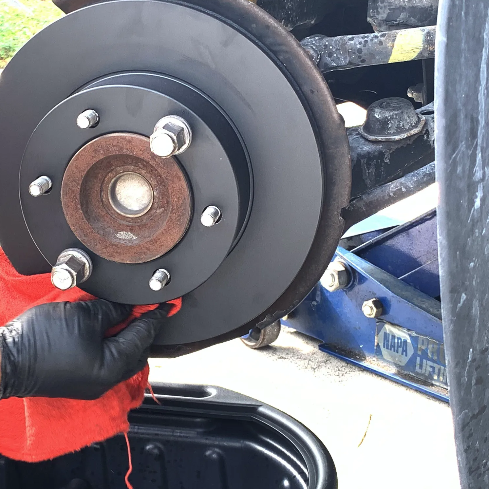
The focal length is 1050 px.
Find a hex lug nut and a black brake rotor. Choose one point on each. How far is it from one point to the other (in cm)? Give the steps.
Hex lug nut: pixel (171, 137), depth: about 83.1 cm
Black brake rotor: pixel (230, 83), depth: about 88.6 cm
Offset across the image: about 7.1 cm
Depth offset = 88.6 - 83.1 = 5.5 cm
Total distance = sqrt(offset across the image^2 + depth offset^2) = sqrt(7.1^2 + 5.5^2) = 9.0 cm
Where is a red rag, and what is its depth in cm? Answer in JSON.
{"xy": [47, 413], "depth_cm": 96.8}
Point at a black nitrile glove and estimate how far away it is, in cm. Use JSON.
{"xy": [72, 348], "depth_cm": 92.8}
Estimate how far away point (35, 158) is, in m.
0.915
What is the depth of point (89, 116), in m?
0.870
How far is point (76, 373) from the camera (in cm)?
93.1
